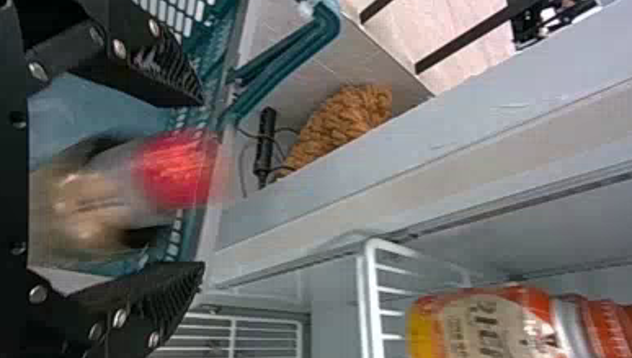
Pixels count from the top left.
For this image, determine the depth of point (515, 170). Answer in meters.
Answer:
approximately 0.200 m
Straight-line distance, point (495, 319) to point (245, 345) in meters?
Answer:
approximately 0.570 m
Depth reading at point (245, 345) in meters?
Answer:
approximately 0.675 m
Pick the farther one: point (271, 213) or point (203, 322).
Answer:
point (203, 322)
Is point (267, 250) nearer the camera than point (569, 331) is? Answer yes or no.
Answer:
no
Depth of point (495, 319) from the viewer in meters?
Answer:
approximately 0.216 m
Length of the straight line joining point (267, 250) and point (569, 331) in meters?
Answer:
approximately 0.237 m
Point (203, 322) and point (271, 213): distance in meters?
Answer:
approximately 0.433 m
